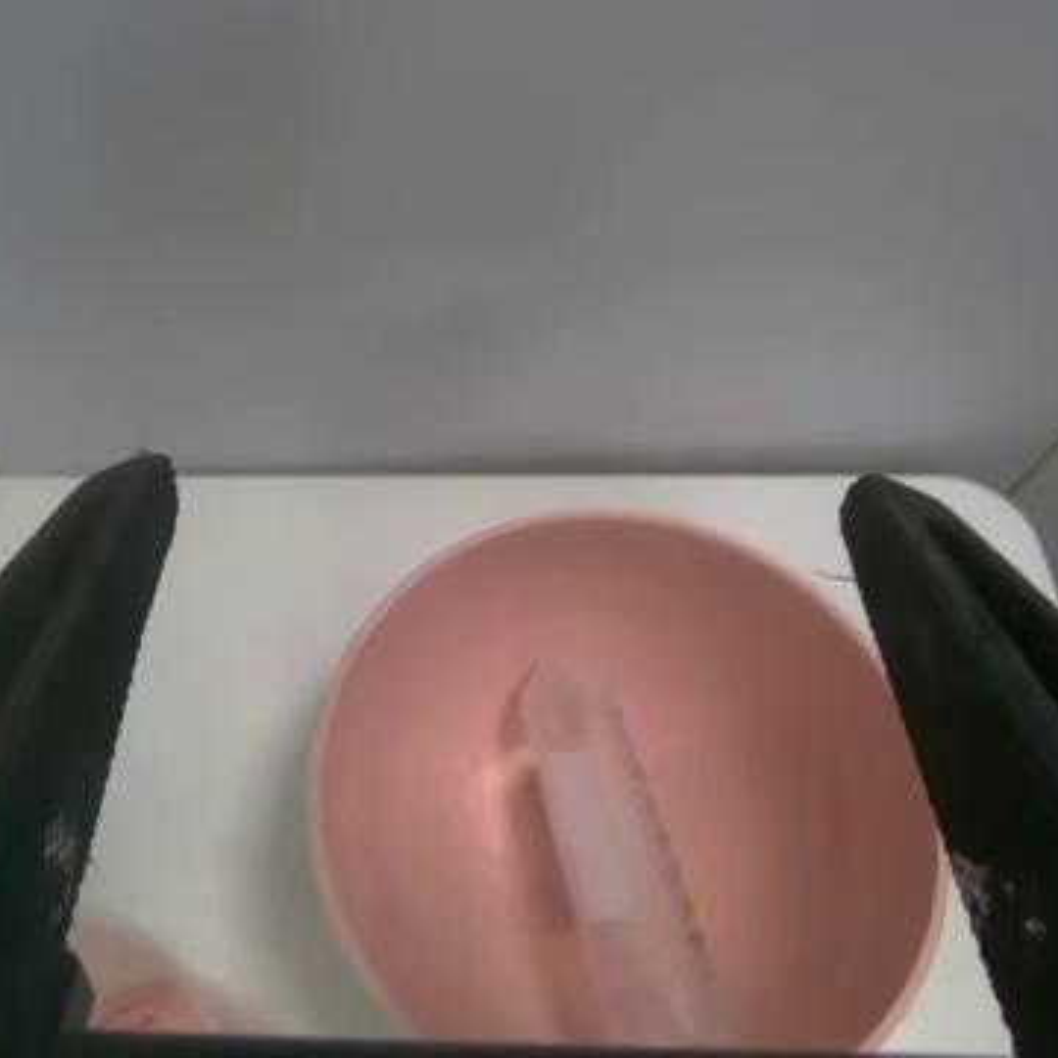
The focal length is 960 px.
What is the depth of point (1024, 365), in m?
0.32
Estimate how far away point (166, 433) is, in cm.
34.2
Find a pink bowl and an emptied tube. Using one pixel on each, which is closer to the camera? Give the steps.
Pink bowl: pixel (374, 768), depth ≈ 25.0 cm
Emptied tube: pixel (598, 839), depth ≈ 27.5 cm
Depths: 25.0 < 27.5
Answer: pink bowl
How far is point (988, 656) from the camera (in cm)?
9.1
